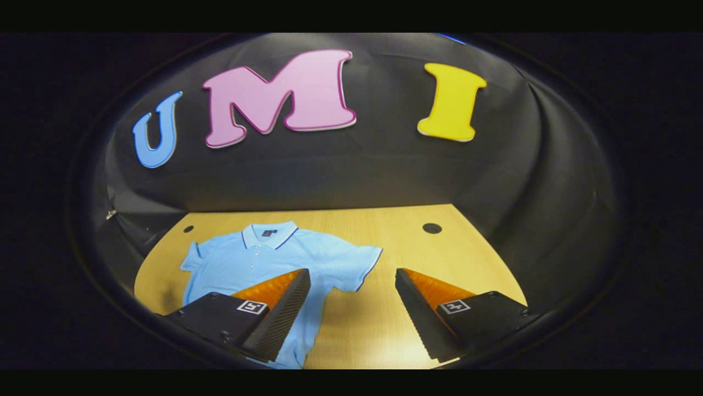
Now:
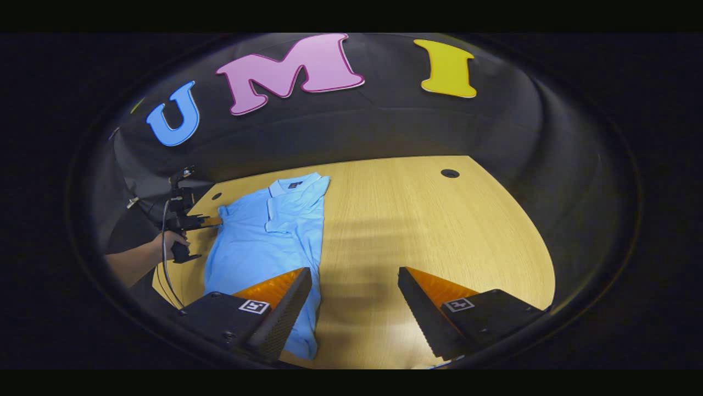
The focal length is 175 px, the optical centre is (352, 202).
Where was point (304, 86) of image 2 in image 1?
[288, 120]
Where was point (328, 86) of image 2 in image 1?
[314, 123]
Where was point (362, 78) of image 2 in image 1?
[353, 116]
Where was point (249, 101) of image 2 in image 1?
[226, 132]
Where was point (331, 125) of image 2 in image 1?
[312, 171]
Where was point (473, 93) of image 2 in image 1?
[471, 135]
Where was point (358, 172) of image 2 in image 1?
[337, 223]
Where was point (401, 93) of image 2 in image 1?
[392, 139]
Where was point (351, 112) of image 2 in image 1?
[335, 158]
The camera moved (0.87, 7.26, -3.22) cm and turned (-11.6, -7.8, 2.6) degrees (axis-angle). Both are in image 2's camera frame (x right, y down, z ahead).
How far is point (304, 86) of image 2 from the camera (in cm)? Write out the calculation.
Same point in image 1: (288, 120)
Lens distortion: too large to triangulate
Estimated depth ≈ 33.6 cm
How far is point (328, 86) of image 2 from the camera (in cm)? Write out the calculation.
Same point in image 1: (314, 123)
Lens distortion: too large to triangulate
Estimated depth ≈ 34.3 cm
